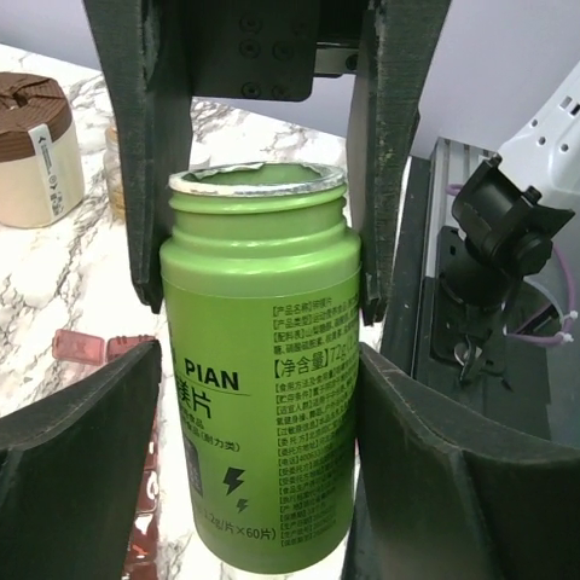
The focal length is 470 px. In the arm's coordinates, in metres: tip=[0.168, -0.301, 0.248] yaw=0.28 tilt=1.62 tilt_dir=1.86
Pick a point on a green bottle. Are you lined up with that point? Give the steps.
Green bottle: pixel (260, 256)
Where the gripper would land if it went straight down: (224, 555)
Gap right in the image ≈ -0.003 m
Gap up in the image ≈ -0.018 m (as if seen from straight overhead; perspective puts the point's pixel above the landing spot)
Image right, in the arm's axes = (cos(yaw), sin(yaw)) = (cos(0.28), sin(0.28)) = (0.961, 0.276)
Image up, in the arm's axes = (-sin(yaw), cos(yaw)) = (-0.276, 0.961)
Move = gap right × image right + gap up × image up = -0.003 × (0.961, 0.276) + (-0.018) × (-0.276, 0.961) = (0.002, -0.018) m
New position = tip + move = (0.168, -0.301) + (0.002, -0.018) = (0.170, -0.319) m
Length of the move = √(0.002² + (-0.018)²) = 0.018 m
Lined up (within 0.02 m)? 0.018 < 0.02, so yes
